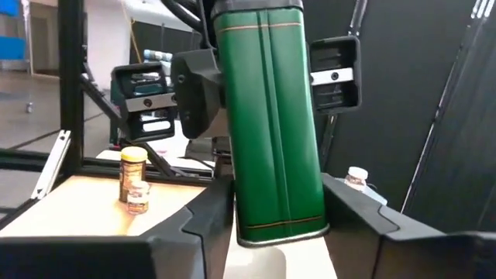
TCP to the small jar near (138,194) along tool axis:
31 cm
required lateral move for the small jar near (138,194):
left
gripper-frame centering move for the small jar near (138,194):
22 cm left / 21 cm down
